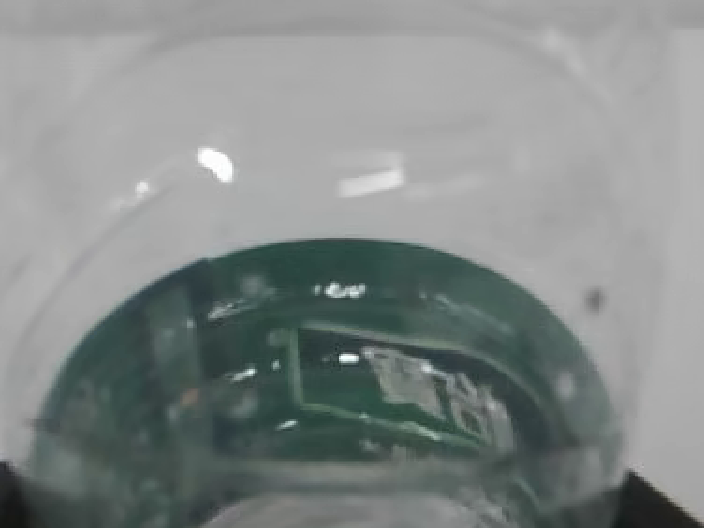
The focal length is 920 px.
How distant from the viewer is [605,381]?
0.675 ft

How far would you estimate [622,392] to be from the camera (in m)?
0.20

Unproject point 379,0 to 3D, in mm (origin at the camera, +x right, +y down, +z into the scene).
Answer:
(11, -105, 374)

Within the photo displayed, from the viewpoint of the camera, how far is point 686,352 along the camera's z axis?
20.9 centimetres

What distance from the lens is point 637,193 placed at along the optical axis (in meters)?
0.27

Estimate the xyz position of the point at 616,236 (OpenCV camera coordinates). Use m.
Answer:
(0.071, -0.007, 0.251)

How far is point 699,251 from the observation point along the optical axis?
0.24 m

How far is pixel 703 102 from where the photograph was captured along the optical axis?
1.000ft

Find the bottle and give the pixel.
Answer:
(319, 440)

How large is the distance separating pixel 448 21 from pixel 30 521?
0.985ft

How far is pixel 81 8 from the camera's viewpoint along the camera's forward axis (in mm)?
382

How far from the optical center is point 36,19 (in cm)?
38.2
